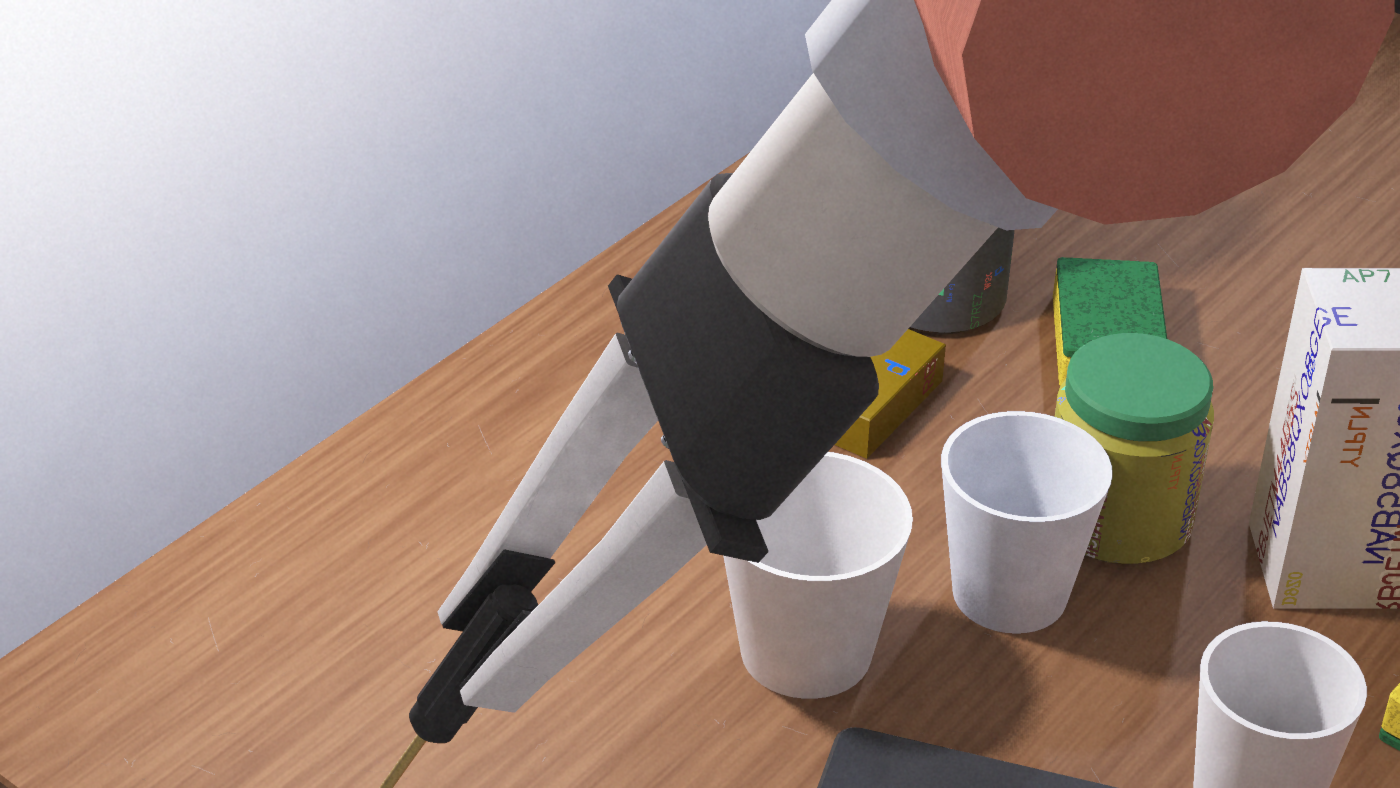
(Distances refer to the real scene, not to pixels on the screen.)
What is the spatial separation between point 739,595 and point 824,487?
2.88 inches

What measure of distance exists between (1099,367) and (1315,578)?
14.5 centimetres

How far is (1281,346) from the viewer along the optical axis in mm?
1343

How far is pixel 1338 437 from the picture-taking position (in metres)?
1.110

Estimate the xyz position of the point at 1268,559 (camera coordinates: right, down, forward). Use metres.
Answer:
(0.280, 0.081, 1.187)

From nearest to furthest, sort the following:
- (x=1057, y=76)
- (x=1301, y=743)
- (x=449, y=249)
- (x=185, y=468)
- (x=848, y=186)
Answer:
(x=1057, y=76), (x=848, y=186), (x=1301, y=743), (x=185, y=468), (x=449, y=249)

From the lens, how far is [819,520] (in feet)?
3.759

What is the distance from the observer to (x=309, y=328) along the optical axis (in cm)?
144.8

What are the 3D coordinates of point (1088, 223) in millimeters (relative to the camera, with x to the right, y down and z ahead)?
(231, -101, 1435)

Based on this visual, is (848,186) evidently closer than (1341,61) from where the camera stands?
No

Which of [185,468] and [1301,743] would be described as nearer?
[1301,743]

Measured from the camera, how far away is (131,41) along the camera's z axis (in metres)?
1.238

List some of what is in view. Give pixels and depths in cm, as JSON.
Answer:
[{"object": "jar", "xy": [1142, 439], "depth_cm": 114.8}]

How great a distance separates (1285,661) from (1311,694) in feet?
0.059

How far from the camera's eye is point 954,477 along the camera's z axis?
3.788ft

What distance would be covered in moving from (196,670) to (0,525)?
0.231 m

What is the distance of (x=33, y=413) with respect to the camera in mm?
1292

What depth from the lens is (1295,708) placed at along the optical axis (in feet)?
3.414
